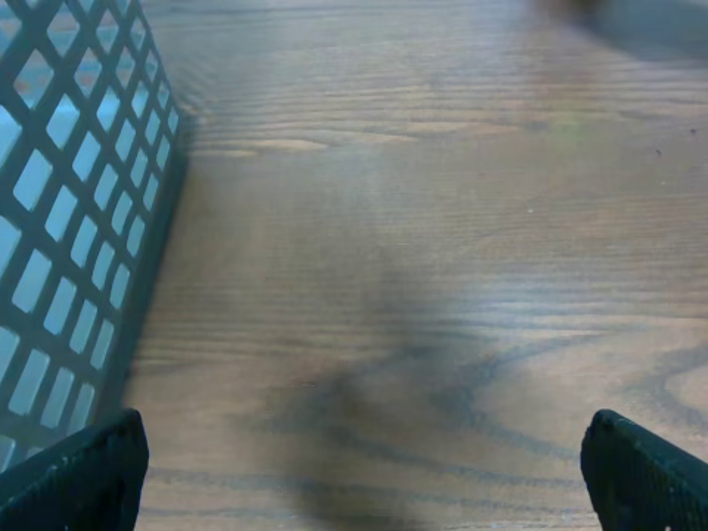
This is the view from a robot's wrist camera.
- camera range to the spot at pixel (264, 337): 31.3cm
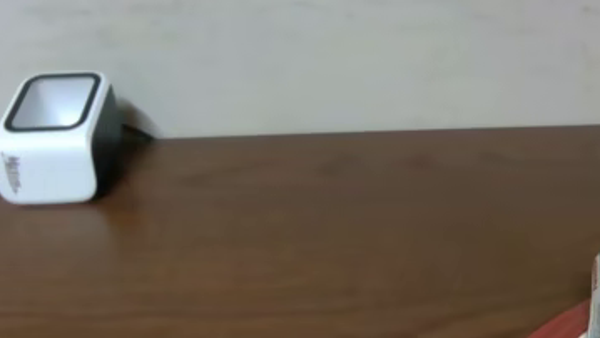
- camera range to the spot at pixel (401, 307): 35.0cm
